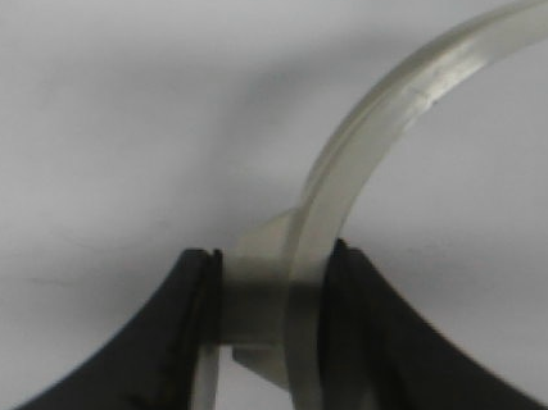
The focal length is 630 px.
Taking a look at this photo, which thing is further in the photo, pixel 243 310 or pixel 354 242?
pixel 354 242

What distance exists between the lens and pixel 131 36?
199 millimetres

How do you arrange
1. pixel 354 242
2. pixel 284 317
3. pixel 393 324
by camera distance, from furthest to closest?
pixel 354 242, pixel 284 317, pixel 393 324

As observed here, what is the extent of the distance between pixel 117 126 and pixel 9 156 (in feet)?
0.114

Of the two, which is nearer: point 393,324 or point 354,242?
point 393,324

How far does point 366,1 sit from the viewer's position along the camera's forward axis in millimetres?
208

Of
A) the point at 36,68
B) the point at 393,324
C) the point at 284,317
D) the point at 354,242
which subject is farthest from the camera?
the point at 354,242

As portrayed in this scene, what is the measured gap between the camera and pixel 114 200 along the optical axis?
0.207m

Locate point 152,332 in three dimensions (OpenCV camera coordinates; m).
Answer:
(-0.017, 0.018, 0.090)

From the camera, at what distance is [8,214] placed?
0.203 metres

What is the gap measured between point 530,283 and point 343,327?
151 millimetres

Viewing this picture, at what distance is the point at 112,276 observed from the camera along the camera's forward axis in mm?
210

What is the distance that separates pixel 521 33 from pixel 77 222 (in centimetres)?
14.8

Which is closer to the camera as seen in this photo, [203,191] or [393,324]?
[393,324]

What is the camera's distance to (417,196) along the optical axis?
221 millimetres

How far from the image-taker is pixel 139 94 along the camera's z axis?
0.664ft

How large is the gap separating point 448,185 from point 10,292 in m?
0.151

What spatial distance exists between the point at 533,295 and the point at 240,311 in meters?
0.146

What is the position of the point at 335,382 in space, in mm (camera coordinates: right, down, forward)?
(10, 30, 111)

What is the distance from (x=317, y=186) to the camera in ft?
0.391

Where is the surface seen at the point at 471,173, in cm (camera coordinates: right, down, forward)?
(7.0, -1.1, 22.3)

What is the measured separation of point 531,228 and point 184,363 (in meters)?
0.180

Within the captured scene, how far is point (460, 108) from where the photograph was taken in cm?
21.9
